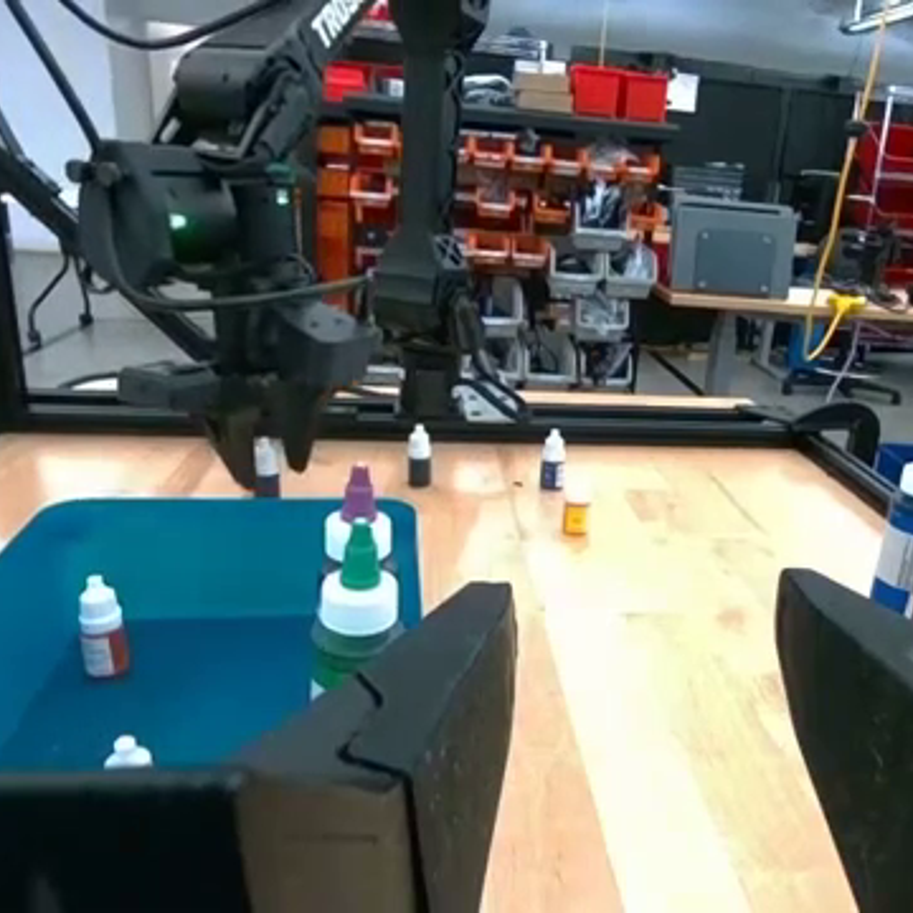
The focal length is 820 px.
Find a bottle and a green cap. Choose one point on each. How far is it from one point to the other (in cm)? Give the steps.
Bottle: pixel (105, 650), depth ≈ 38.3 cm
Green cap: pixel (358, 569), depth ≈ 29.6 cm
Gap in the image plane ≈ 15.1 cm
Depth gap = 38.3 − 29.6 = 8.7 cm
Straight-line distance = √(gap in the image plane² + depth gap²) = √(15.1² + 8.7²) = 17.4 cm
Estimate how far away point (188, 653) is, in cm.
41.6
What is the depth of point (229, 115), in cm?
47.9
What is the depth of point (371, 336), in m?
0.530
